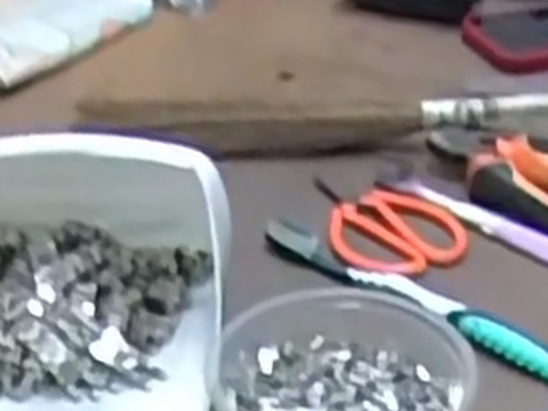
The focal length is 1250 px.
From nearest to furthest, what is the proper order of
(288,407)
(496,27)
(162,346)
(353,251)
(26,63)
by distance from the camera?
(288,407) → (162,346) → (353,251) → (26,63) → (496,27)

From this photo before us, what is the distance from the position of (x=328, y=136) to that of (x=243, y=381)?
0.850 ft

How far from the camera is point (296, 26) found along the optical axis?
0.93m

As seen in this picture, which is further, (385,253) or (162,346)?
(385,253)

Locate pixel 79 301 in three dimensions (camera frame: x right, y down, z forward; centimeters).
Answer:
(-9.1, 4.5, 58.5)

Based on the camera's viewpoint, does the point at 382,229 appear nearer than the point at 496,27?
Yes

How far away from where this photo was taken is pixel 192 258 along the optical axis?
613 millimetres

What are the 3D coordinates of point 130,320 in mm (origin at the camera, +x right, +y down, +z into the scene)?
(-67, 54, 585)

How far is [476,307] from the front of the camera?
60.1cm

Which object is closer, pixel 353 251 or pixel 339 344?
pixel 339 344

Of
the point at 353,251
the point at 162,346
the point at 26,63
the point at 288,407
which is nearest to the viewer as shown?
the point at 288,407

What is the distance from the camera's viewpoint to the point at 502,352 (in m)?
0.58

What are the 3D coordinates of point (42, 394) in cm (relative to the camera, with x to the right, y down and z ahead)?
(-10.3, 8.4, 55.4)

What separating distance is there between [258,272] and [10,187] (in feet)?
0.47

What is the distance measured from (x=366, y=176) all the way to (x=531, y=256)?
0.364ft

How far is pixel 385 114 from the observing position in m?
0.77

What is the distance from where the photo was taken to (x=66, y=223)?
0.62 metres

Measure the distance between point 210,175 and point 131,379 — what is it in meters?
0.10

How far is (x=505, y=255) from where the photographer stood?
66.3 cm

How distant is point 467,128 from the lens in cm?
75.2

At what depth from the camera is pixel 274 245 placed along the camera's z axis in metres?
0.67

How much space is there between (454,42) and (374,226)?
277mm

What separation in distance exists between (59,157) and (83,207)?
0.154 feet
